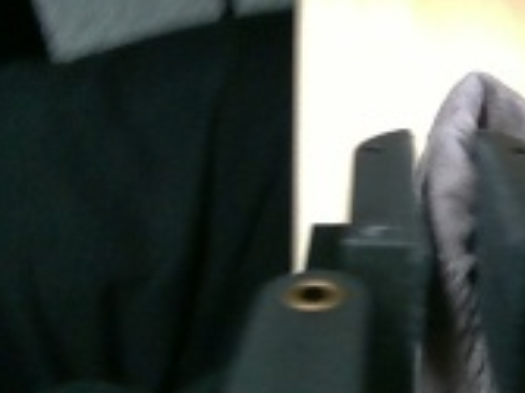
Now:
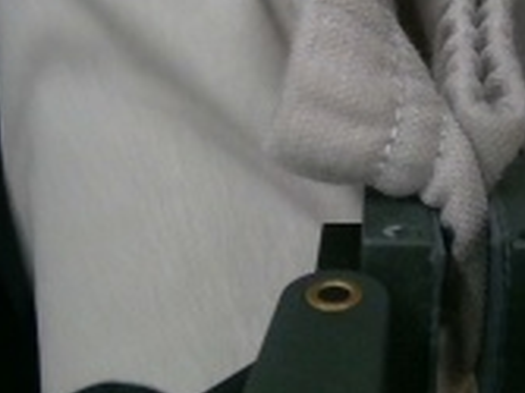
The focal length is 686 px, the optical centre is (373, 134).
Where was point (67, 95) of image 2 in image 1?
hidden
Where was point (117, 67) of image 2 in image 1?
hidden
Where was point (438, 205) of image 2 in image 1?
moved
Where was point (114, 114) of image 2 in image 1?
hidden
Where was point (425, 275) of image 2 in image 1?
on the gripper
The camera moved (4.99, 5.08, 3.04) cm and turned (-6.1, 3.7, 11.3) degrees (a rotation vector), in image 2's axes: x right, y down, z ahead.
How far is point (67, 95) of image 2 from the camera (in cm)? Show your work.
Same point in image 1: hidden, so can't triangulate
Depth ≈ 15.4 cm
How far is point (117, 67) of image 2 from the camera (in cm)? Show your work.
Same point in image 1: hidden, so can't triangulate
Depth ≈ 15.3 cm
